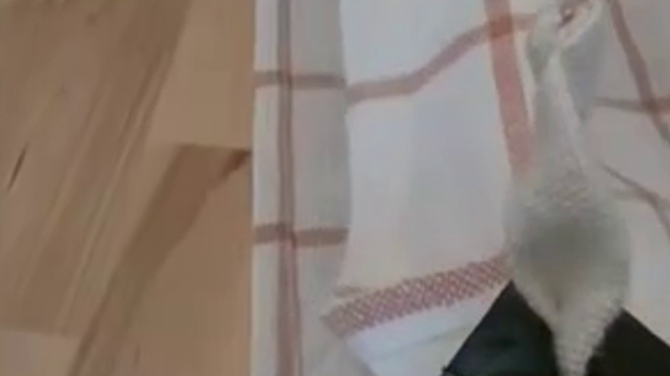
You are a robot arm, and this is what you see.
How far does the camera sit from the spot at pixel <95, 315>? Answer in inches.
About 9.7 inches.
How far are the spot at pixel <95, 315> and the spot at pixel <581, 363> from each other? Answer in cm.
Straight line: 19.7 centimetres.
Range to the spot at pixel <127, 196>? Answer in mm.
Its depth is about 269 millimetres.
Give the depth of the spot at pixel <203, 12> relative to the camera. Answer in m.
I'd estimate 0.309 metres.
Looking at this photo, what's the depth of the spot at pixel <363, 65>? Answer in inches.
Roughly 8.3 inches.
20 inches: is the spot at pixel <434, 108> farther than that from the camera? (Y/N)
N
